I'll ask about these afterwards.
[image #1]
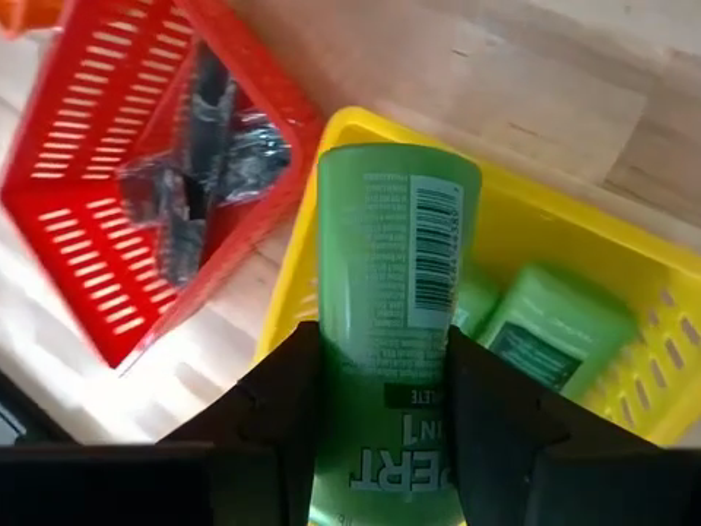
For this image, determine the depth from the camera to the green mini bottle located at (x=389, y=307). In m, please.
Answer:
~0.087 m
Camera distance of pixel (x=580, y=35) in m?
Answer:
~0.174 m
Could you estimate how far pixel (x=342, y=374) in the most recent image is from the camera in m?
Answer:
~0.088 m
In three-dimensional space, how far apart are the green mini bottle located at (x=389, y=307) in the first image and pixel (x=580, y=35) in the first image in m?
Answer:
~0.148 m
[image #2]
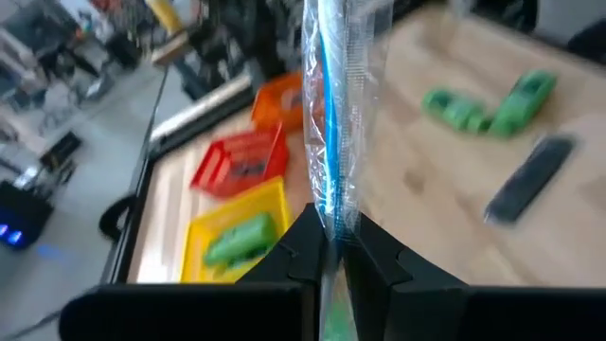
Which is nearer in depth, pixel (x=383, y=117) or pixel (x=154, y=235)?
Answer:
pixel (x=383, y=117)
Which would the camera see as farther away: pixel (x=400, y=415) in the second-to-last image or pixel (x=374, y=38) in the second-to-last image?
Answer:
pixel (x=374, y=38) in the second-to-last image
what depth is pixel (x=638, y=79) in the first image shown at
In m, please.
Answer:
~0.167 m
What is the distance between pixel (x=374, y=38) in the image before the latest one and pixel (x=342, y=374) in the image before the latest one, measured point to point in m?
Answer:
~0.184 m
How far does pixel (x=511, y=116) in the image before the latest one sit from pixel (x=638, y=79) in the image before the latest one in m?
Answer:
~0.045 m
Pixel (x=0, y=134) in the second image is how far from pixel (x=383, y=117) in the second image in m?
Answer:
~5.021 m
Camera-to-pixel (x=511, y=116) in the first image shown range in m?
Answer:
~0.194 m
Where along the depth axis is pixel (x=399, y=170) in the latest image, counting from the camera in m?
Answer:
~0.477 m
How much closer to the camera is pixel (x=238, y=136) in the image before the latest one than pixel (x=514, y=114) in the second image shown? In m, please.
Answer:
0.153 m
